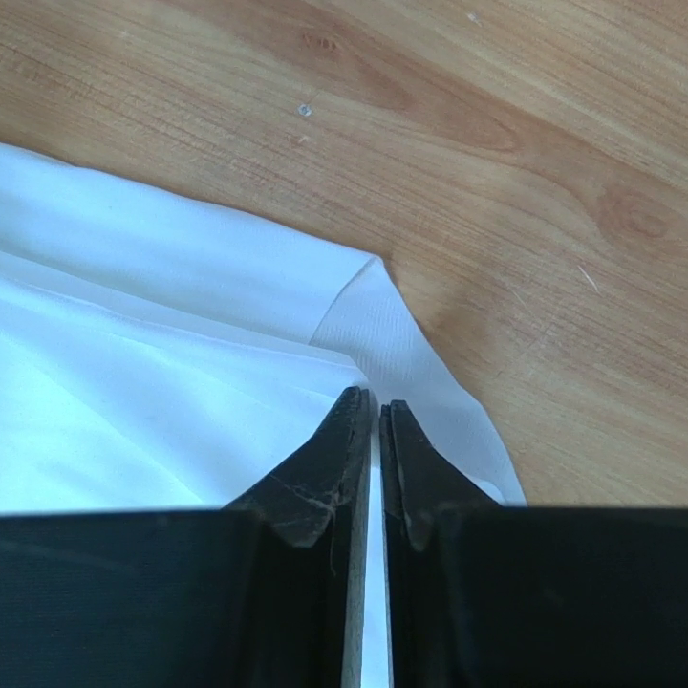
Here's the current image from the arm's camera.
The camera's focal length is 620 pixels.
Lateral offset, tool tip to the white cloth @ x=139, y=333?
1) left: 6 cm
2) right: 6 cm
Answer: 1)
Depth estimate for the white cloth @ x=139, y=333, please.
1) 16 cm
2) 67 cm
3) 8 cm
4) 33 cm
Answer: 1)
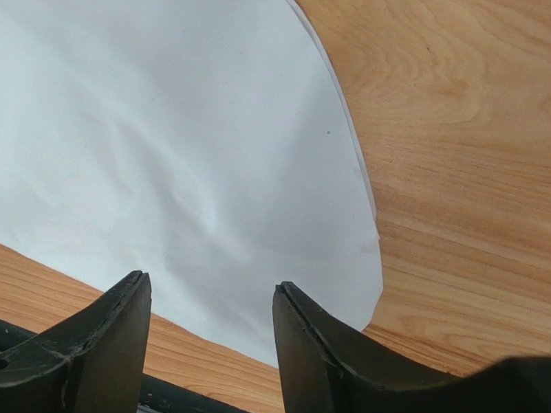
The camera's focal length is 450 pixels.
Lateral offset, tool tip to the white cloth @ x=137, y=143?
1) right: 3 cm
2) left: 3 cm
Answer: 2)
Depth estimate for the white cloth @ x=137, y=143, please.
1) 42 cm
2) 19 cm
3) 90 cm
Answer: 2)
